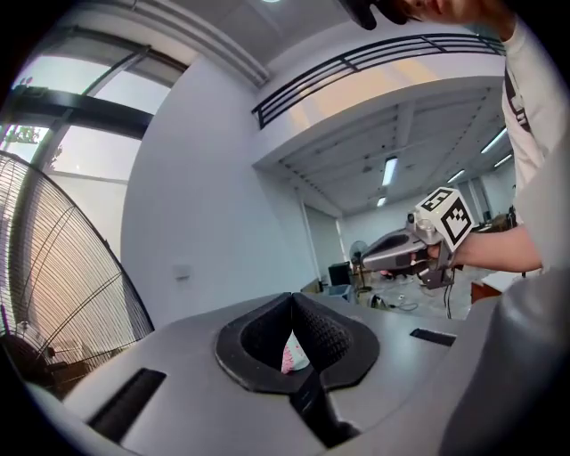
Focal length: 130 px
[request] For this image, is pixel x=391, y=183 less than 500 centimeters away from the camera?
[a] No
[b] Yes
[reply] [b] Yes
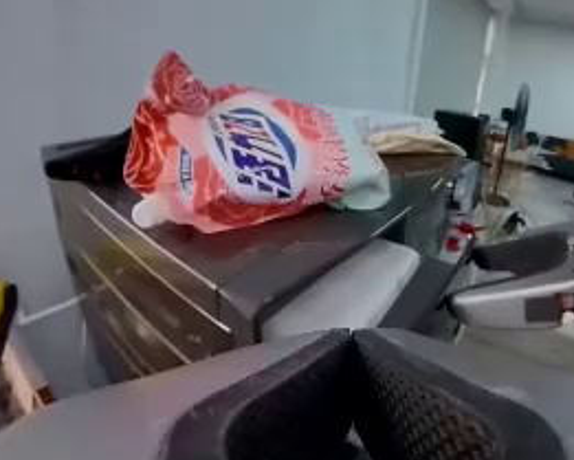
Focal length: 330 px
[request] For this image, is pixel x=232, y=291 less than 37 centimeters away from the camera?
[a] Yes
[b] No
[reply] [a] Yes
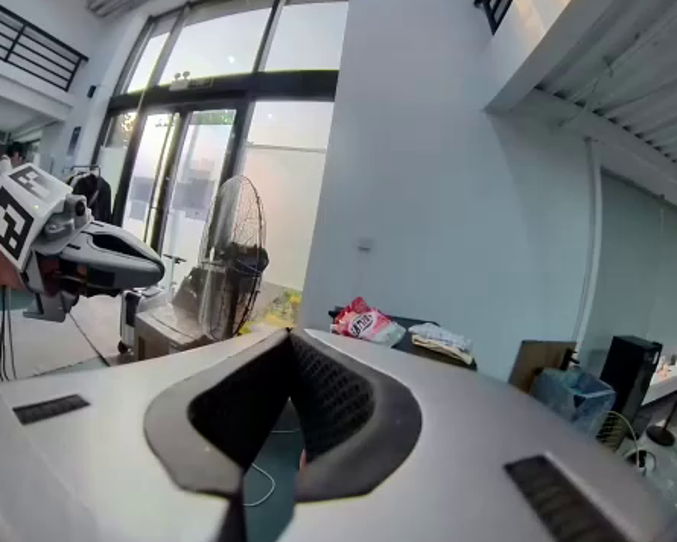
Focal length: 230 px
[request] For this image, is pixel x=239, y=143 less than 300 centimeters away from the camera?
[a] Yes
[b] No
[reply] [a] Yes
